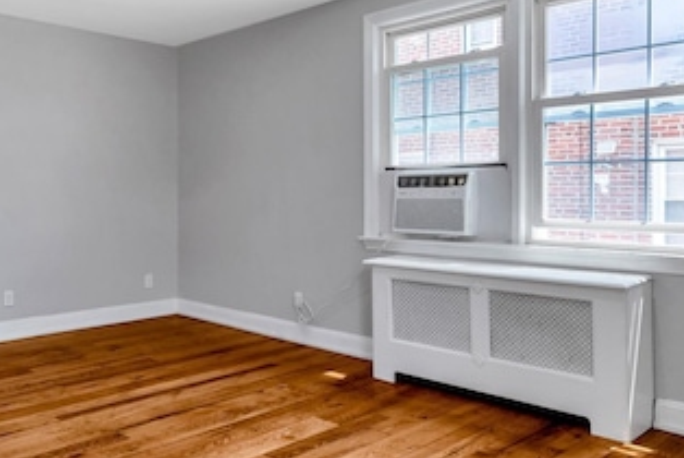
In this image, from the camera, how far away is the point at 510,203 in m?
3.83

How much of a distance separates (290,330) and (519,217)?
6.26 feet

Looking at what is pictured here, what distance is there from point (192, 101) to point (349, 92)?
67.5 inches

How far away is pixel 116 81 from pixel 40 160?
96cm

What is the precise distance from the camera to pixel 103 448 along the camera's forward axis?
107 inches

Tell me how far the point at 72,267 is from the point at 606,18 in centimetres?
401

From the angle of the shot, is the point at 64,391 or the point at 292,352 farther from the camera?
the point at 292,352

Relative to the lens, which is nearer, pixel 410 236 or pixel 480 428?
pixel 480 428

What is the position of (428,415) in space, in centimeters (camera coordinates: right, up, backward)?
(39, -91, -342)

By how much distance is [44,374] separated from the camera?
3733mm

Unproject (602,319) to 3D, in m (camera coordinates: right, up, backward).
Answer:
(1.12, -0.39, -3.21)

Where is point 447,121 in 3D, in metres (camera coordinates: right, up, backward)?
(0.61, 0.67, -4.10)

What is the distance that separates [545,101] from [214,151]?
2.72 metres

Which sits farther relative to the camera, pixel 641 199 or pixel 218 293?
pixel 218 293

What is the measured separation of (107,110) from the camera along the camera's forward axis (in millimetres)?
5068

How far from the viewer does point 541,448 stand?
10.1 feet

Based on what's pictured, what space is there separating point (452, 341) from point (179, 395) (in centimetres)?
150

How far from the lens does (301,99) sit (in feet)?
15.5

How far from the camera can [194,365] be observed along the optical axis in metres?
4.09

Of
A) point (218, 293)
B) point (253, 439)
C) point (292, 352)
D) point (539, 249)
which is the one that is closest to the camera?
point (253, 439)

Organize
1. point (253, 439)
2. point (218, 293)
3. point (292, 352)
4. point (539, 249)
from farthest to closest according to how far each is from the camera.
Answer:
point (218, 293)
point (292, 352)
point (539, 249)
point (253, 439)

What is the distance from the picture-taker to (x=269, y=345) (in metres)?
4.70

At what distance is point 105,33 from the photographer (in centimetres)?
499
